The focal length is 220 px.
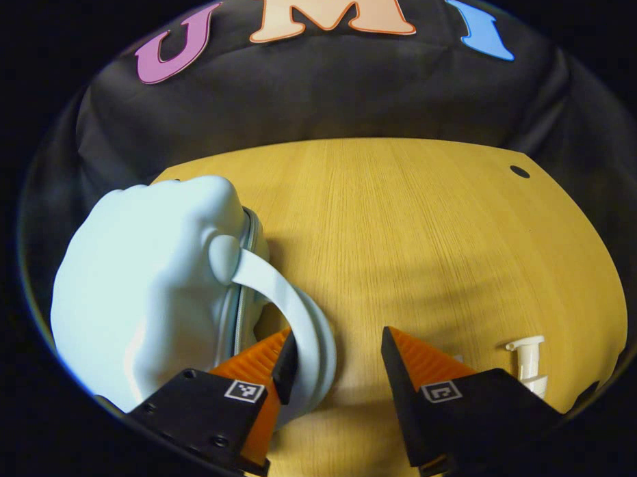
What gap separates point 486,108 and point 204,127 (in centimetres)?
71.4

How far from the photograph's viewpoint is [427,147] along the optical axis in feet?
1.344

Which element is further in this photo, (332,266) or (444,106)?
(444,106)

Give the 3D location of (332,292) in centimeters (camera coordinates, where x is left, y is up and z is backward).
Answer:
(-1.3, -6.2, -21.7)

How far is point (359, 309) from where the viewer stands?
0.200 meters

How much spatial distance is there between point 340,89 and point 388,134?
0.170 meters

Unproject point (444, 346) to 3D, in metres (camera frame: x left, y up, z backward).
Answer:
(-0.112, -0.113, -0.154)

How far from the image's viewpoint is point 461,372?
67 mm

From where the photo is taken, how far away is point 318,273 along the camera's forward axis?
0.768 feet

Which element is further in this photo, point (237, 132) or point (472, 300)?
point (237, 132)

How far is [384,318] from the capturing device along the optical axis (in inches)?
7.39

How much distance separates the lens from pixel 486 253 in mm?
213

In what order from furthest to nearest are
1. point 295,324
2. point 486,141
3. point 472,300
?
point 486,141
point 472,300
point 295,324

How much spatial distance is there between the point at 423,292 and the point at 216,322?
190 millimetres

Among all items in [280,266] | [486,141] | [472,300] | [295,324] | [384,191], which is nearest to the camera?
[295,324]

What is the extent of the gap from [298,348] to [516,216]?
14.74 inches

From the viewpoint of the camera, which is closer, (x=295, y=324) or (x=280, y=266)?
(x=295, y=324)

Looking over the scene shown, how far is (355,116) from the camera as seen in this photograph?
1.371 ft

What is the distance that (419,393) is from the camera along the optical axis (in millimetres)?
57

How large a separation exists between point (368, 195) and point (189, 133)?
1.678ft

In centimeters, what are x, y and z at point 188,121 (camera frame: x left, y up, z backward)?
(35.0, 34.0, -41.9)

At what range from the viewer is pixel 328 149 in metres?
0.434

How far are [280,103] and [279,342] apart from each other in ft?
1.638
